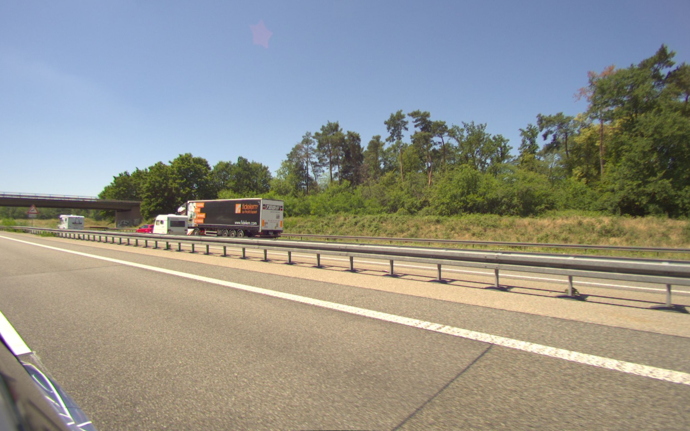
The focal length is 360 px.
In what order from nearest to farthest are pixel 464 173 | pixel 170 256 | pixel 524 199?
pixel 170 256, pixel 524 199, pixel 464 173

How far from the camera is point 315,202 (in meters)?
56.6

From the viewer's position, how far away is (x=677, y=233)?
27.1 m

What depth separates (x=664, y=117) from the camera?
3501cm

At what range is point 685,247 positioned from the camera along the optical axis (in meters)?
22.9

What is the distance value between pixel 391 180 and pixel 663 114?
108ft

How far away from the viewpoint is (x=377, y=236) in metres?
39.7

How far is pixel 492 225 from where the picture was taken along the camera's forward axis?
35.2 m

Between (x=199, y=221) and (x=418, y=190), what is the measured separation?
34.9 m

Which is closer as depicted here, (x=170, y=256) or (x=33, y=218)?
(x=170, y=256)

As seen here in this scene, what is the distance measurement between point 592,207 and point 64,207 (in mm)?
97799

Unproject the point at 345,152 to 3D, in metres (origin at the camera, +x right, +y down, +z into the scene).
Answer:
(1.02, -10.83, 64.41)

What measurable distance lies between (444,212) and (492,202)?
6844mm

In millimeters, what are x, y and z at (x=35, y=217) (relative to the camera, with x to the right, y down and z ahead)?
(-35472, 383, 41787)

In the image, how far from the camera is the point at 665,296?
6830 mm

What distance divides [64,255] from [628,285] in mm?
19840

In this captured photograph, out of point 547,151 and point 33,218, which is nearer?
point 33,218

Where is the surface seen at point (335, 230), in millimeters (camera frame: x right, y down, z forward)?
(-560, 1885, 43302)

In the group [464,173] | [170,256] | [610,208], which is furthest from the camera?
[464,173]

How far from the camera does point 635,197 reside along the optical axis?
3523 cm

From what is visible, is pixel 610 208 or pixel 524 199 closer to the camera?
pixel 610 208

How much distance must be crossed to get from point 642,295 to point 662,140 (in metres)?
37.7

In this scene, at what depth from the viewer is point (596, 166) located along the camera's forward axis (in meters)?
56.9
